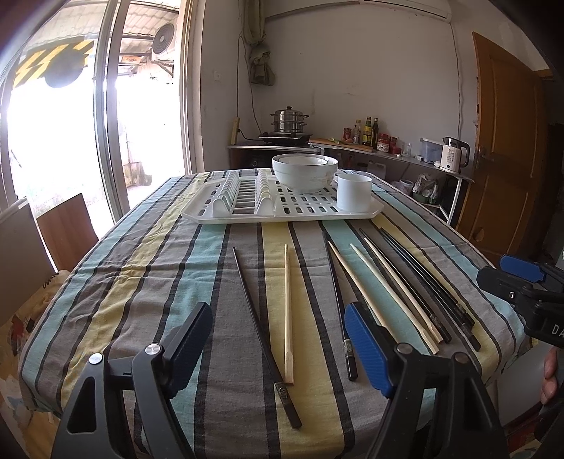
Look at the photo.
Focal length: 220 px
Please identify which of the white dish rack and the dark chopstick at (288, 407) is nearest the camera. dark chopstick
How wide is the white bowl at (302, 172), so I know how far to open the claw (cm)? 13.4
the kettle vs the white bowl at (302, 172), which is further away kettle
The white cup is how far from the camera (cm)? 36.7
